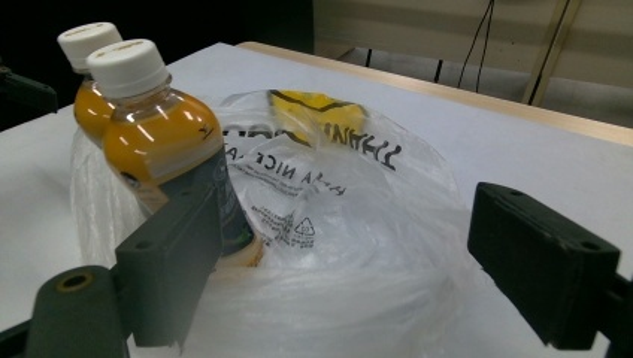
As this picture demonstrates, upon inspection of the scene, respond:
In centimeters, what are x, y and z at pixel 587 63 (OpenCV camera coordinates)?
(101.1, -43.0, 120.1)

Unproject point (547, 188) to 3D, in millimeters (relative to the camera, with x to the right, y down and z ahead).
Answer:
(199, 9, 278)

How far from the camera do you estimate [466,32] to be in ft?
4.367

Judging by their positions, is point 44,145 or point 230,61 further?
point 230,61

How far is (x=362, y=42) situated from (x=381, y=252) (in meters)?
1.599

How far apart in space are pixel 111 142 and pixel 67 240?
208mm

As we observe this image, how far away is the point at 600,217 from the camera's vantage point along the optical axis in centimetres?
25.0

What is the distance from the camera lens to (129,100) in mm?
146

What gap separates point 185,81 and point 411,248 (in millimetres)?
460

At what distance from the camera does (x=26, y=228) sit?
12.44 inches

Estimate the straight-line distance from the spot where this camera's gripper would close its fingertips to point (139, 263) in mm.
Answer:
67

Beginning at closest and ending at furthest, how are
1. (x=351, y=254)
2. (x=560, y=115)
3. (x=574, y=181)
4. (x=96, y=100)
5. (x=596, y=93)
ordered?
1. (x=96, y=100)
2. (x=351, y=254)
3. (x=574, y=181)
4. (x=560, y=115)
5. (x=596, y=93)

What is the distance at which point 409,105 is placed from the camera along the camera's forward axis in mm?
399

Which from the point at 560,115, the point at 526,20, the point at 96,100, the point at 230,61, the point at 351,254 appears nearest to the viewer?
the point at 96,100

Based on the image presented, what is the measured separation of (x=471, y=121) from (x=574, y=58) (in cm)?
123.1

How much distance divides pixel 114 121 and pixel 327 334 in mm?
166

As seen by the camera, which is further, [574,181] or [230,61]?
[230,61]

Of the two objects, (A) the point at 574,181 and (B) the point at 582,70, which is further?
(B) the point at 582,70

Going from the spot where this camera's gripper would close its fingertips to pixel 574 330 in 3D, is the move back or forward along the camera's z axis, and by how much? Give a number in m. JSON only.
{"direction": "back", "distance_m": 0.045}

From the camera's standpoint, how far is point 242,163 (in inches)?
12.34

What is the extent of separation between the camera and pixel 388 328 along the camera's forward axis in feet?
0.649

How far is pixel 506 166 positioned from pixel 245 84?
0.370m

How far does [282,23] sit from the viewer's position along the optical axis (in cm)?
124.5

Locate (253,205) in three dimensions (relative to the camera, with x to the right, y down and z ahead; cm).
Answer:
(-5.4, 2.3, 28.1)

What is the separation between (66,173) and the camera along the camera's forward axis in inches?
14.83

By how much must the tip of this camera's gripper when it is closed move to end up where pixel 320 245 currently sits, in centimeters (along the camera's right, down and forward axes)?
(-0.6, 4.4, 13.2)

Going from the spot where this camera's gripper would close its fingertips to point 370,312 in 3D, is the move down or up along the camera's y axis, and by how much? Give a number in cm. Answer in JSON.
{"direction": "down", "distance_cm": 7.7}
